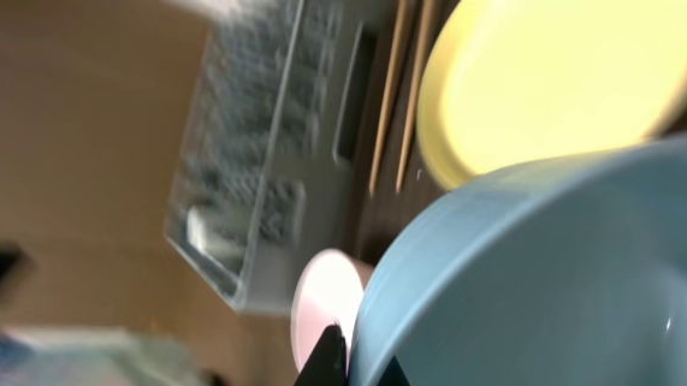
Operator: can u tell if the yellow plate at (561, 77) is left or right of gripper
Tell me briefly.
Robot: Hmm, right.
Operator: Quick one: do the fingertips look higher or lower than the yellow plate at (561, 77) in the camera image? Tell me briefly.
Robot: In the camera image, the fingertips appear lower than the yellow plate at (561, 77).
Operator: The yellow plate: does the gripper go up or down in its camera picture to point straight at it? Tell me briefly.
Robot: Up from the camera's view.
